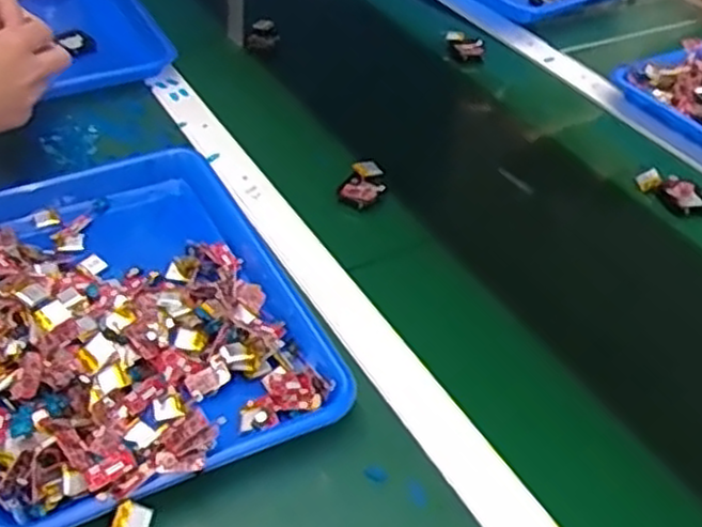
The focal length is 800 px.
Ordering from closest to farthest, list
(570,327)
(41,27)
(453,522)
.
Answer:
(453,522), (41,27), (570,327)

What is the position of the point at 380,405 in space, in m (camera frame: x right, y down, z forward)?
(0.020, 0.096, 0.548)

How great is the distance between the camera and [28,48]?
62.7cm

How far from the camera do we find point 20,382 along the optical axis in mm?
519

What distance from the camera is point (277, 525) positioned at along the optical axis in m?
0.497

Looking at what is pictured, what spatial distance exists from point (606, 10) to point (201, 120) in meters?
0.572

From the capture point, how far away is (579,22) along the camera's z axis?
40.37 inches

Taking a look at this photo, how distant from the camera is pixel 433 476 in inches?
20.51

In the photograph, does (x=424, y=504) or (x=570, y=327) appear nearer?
(x=424, y=504)

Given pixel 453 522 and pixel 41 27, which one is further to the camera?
pixel 41 27

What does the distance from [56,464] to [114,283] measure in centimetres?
15.9

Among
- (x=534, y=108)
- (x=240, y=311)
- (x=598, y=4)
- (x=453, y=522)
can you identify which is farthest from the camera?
(x=534, y=108)

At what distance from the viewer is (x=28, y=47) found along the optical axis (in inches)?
24.70

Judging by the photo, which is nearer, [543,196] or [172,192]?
[172,192]

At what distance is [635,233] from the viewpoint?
1.283 m

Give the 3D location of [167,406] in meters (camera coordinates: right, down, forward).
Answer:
(-0.125, 0.097, 0.541)

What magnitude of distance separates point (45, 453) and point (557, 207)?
1.004 m

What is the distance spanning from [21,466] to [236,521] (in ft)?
0.435

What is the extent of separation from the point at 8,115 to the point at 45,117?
0.154 metres

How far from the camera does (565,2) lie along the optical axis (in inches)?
39.07

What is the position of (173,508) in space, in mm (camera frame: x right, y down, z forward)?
(-108, 149, 488)

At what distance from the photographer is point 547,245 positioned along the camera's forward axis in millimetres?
1350

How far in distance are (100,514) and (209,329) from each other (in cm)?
14.6
